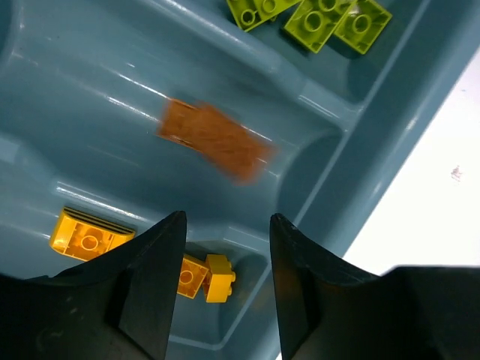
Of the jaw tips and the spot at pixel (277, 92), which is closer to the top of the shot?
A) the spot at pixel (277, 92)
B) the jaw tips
A)
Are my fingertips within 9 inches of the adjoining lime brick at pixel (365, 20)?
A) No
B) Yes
B)
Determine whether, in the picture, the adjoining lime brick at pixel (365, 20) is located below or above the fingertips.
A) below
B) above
B)
